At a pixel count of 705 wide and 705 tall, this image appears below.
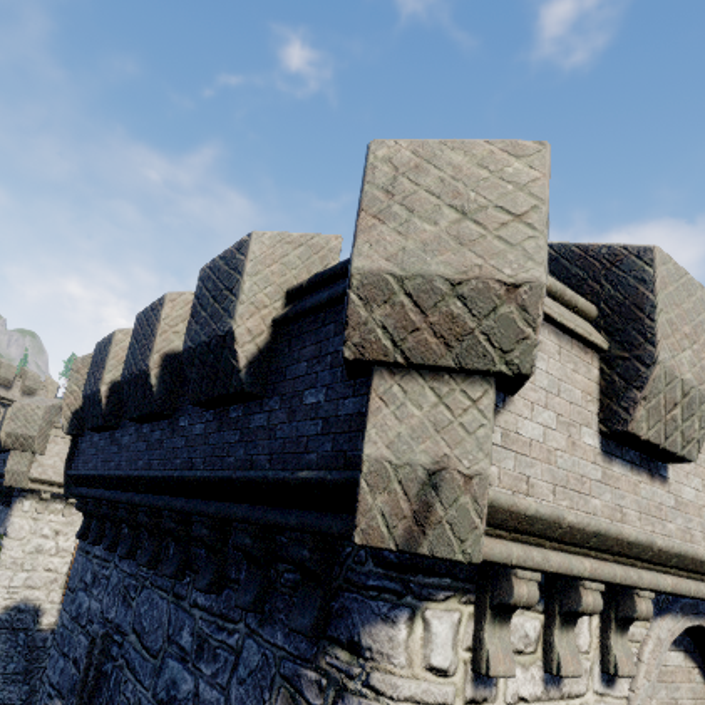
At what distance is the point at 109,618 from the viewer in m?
8.21

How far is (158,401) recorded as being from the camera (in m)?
7.30

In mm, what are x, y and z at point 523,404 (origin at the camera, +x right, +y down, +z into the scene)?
(1350, 437, 4516)

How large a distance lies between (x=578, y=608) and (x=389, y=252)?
11.6 ft

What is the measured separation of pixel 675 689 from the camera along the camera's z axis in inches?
281

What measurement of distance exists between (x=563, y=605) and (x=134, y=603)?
19.9ft

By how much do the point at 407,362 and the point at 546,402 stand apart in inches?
57.4

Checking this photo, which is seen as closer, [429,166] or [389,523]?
[389,523]

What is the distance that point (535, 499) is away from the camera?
4394 millimetres

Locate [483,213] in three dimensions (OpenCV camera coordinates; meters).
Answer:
(0.92, -1.00, 4.13)

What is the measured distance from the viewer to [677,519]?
236 inches

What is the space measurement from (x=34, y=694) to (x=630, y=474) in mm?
22001

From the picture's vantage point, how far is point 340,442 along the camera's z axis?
4.39 metres

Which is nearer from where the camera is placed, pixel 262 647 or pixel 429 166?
pixel 429 166

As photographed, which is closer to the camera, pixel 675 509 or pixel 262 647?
pixel 262 647

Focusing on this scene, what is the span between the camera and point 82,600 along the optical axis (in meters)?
9.47

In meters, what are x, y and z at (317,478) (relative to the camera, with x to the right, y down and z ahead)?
(-0.31, 1.05, 4.38)

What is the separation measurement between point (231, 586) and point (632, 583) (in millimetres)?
4046

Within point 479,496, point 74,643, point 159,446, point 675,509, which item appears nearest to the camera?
point 479,496

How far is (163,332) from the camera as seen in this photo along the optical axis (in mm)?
7548

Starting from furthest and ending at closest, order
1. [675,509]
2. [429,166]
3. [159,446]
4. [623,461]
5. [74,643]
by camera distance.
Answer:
[74,643] → [159,446] → [675,509] → [623,461] → [429,166]

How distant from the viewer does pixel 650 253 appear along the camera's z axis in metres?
5.47

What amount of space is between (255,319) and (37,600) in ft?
63.1
